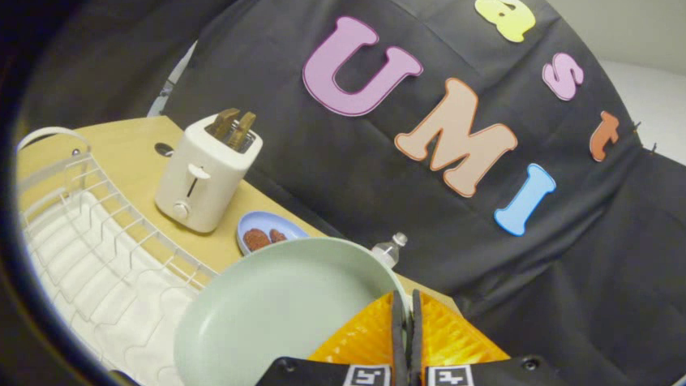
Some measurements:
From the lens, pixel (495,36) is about 685 mm away.
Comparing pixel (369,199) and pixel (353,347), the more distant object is pixel (369,199).
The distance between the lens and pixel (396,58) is 718 mm.
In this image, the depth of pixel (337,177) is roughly 811 mm.
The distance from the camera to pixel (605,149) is 772 mm.
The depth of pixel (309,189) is 819 mm.
